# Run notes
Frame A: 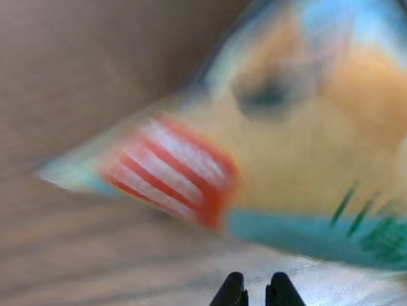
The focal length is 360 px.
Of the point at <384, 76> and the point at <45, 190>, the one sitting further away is the point at <45, 190>.
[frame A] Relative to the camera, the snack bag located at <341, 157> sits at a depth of 12.6 centimeters.
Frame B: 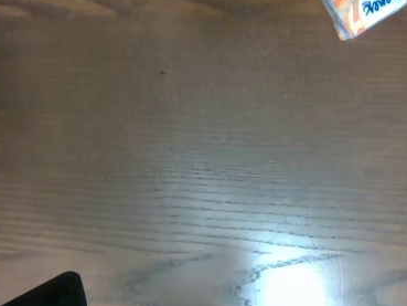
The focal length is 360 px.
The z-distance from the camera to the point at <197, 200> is 28.1 centimeters.
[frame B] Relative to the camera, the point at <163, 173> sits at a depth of 28.1 centimeters.
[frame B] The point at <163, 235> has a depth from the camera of 29.2 centimeters.
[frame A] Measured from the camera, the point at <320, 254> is 12.6 centimeters away.
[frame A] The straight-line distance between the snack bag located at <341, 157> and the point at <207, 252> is 6.2 centimeters.
